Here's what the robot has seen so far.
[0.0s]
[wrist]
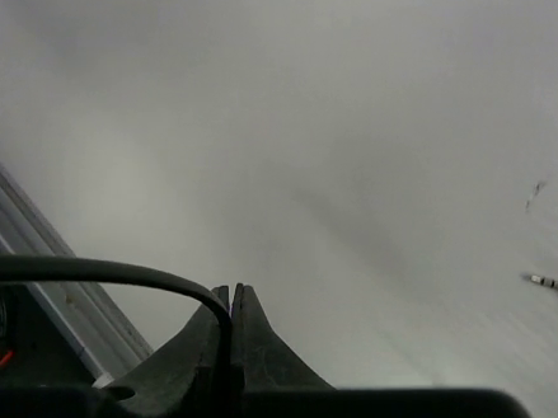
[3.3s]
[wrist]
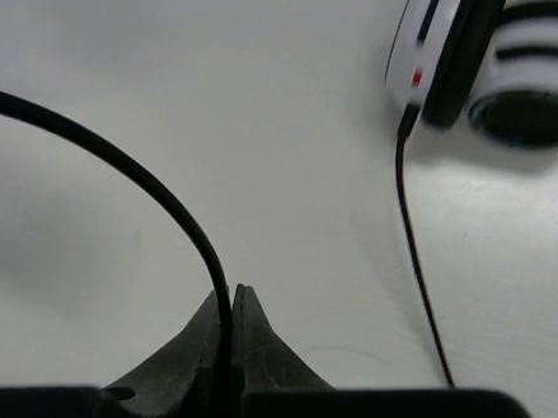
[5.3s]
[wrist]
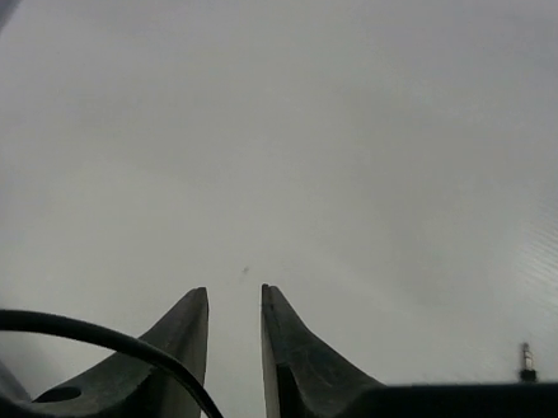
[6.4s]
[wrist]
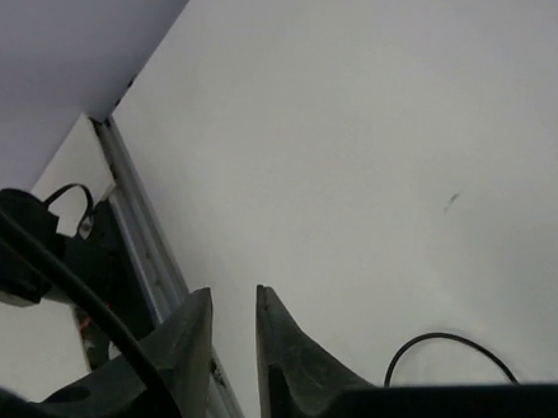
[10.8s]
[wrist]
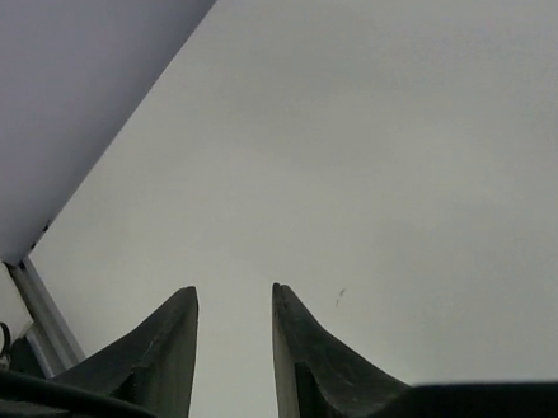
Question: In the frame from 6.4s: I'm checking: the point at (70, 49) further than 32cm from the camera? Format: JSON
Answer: {"value": true}

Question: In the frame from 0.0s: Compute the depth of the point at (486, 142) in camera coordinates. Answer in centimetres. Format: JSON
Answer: {"value_cm": 20.7}

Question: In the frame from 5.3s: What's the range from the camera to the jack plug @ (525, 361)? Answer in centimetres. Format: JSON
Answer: {"value_cm": 28.0}

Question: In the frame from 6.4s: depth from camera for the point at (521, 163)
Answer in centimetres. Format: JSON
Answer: {"value_cm": 26.3}

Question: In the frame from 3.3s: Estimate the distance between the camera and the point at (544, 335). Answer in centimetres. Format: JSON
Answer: {"value_cm": 33.0}

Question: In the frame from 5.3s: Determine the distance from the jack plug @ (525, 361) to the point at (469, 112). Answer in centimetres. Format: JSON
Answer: {"value_cm": 15.8}

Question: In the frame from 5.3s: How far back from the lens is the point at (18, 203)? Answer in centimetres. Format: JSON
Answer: {"value_cm": 47.0}

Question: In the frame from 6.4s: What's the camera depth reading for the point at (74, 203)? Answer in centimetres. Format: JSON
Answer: {"value_cm": 59.2}

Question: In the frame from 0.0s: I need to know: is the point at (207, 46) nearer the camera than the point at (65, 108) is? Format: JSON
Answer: {"value": true}

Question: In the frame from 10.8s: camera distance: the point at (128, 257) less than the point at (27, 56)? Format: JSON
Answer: {"value": true}

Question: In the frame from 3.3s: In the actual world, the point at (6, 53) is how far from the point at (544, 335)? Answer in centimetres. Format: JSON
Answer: {"value_cm": 51.5}

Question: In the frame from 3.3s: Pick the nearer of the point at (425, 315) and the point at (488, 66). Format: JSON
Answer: {"value": "point at (488, 66)"}

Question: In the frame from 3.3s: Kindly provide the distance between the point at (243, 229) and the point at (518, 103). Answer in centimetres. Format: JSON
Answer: {"value_cm": 20.4}

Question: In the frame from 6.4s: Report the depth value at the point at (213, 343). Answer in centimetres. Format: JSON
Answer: {"value_cm": 36.3}

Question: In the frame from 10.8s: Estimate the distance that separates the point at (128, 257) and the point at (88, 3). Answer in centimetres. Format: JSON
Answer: {"value_cm": 35.4}

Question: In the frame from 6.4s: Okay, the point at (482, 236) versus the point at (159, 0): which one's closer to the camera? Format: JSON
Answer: {"value": "point at (482, 236)"}

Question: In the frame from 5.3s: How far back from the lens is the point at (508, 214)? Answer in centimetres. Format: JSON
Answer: {"value_cm": 30.8}

